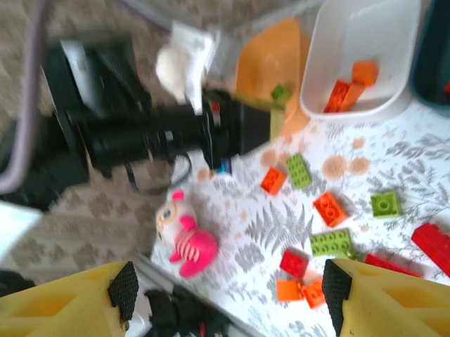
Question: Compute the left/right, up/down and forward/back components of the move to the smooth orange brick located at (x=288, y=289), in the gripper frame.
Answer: right by 0.099 m, down by 0.289 m, forward by 0.244 m

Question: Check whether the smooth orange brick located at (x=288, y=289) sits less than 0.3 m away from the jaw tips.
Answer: no

